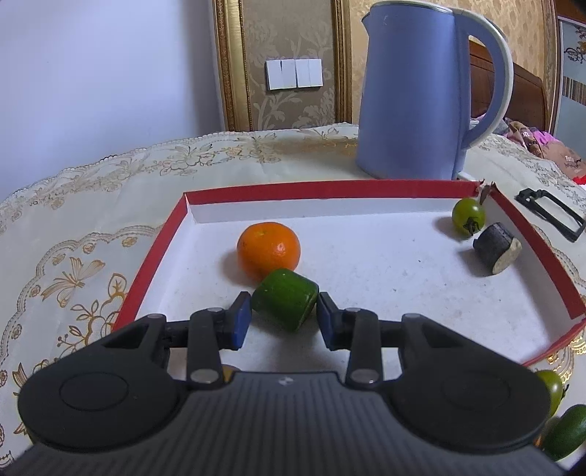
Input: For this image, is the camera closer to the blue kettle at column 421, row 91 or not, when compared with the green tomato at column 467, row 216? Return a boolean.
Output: False
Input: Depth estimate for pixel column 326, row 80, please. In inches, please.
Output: Somewhere near 29.6 in.
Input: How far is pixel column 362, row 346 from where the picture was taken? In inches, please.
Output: I'd say 3.0 in.
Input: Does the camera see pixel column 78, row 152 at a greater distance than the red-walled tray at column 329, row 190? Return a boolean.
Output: True
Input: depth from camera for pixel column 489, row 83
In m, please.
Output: Close to 0.936 m.
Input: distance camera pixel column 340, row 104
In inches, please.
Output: It's about 31.9 in away.
